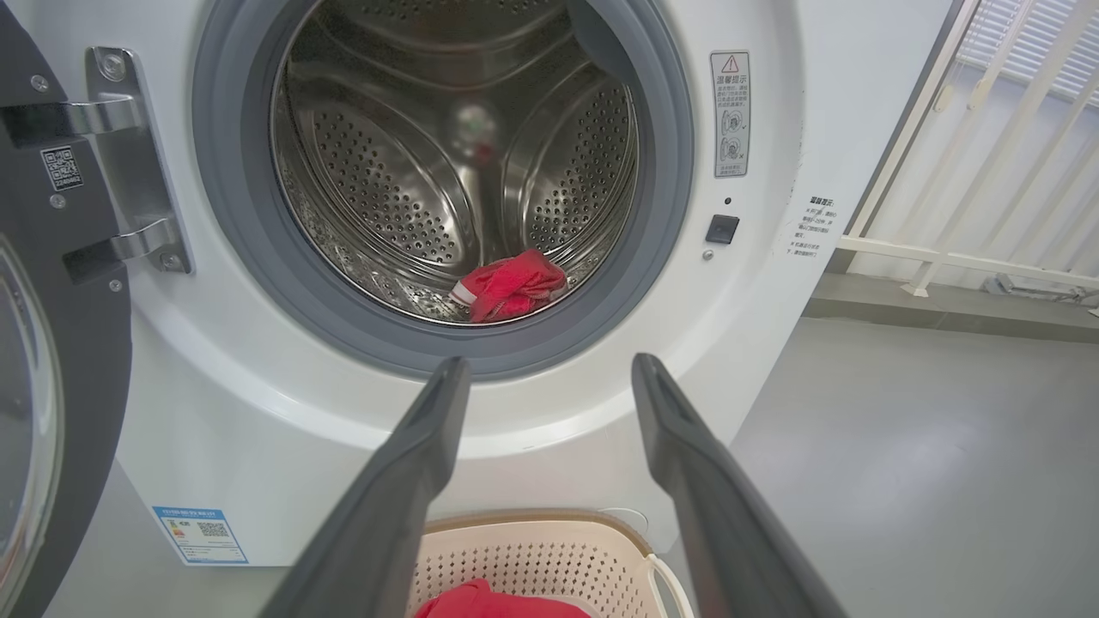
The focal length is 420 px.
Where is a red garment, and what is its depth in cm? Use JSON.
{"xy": [513, 286], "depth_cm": 40.1}
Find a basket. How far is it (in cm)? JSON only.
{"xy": [567, 556], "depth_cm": 45.4}
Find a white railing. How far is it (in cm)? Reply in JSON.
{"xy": [982, 196], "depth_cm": 132.2}
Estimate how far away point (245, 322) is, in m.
0.31
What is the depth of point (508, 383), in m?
0.38
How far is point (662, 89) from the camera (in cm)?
26.0
